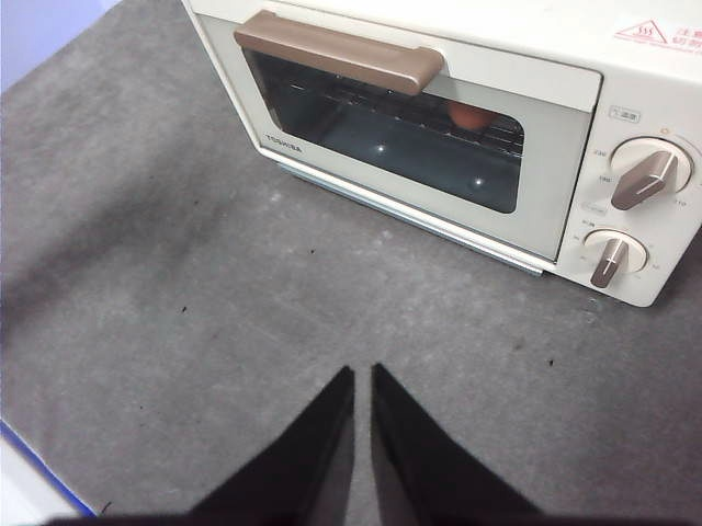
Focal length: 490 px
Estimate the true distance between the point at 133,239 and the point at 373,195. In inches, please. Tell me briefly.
About 9.7 inches.
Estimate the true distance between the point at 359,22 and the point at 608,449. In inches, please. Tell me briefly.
About 12.0 inches.
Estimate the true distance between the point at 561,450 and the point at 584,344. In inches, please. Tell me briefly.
About 3.1 inches.
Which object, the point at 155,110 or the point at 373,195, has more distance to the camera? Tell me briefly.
Farther: the point at 155,110
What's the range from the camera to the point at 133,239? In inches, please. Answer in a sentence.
The depth is 19.3 inches.
